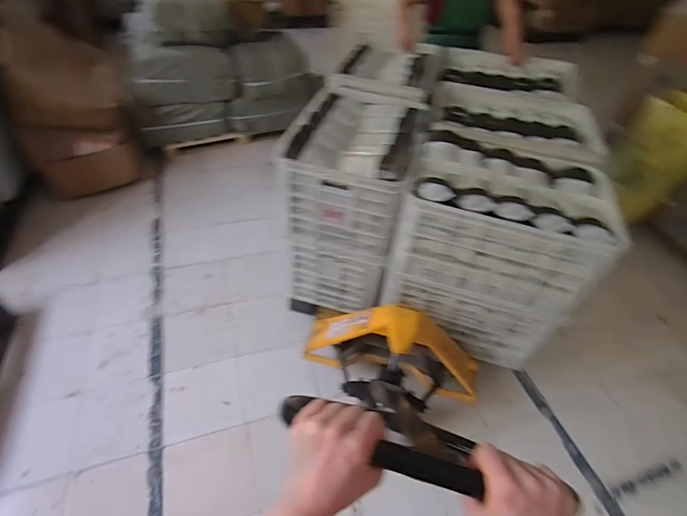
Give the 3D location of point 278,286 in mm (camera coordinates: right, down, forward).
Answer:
(-363, 158, 2144)

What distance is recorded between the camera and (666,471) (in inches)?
57.15

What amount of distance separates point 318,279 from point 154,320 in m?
0.826

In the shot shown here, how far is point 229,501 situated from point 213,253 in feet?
3.949

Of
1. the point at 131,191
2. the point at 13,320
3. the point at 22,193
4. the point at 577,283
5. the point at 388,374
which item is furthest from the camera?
the point at 131,191

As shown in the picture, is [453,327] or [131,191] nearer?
[453,327]

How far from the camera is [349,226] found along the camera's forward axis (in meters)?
1.295

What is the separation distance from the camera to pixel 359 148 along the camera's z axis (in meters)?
1.273

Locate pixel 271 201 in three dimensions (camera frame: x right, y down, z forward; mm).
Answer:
(-393, -310, 2099)

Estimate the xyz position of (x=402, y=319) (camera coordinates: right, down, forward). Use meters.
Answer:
(0.185, 0.193, 1.208)

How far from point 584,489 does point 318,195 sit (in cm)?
144.5

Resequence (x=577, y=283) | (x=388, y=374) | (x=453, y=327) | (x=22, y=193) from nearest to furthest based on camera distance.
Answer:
(x=577, y=283), (x=388, y=374), (x=453, y=327), (x=22, y=193)

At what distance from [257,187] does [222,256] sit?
0.423 m

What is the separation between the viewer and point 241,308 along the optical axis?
191.6 cm

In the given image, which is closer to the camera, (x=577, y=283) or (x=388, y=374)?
(x=577, y=283)

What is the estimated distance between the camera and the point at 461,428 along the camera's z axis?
1564mm

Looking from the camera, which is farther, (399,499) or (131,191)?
(131,191)

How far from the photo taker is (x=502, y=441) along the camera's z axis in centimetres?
155.3

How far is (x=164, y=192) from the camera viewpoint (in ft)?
7.957

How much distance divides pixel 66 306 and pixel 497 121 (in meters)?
1.986

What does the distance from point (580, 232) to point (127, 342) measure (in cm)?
175.8

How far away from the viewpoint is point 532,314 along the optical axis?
1.256m

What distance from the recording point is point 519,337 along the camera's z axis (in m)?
1.370
